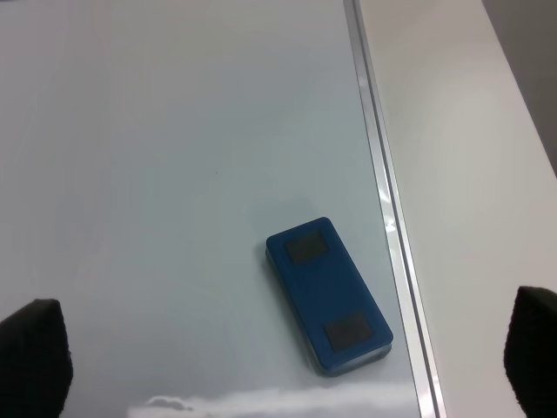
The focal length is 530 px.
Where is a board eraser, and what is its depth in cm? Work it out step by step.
Location: (330, 295)
Opposite edges: (295, 227), (362, 363)
Apparent span = sqrt((362 - 295)**2 + (363 - 227)**2) = 152 px
True span ~ 11.2 cm
Depth = focal length * true span / apparent span = 530 * 11.2 / 152 = 39.1 cm
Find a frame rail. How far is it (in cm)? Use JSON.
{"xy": [383, 200], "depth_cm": 46.6}
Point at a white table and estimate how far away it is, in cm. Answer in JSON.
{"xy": [470, 174], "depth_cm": 48.3}
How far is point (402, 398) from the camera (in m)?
0.368
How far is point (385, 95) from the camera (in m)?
0.543
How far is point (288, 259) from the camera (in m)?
0.397
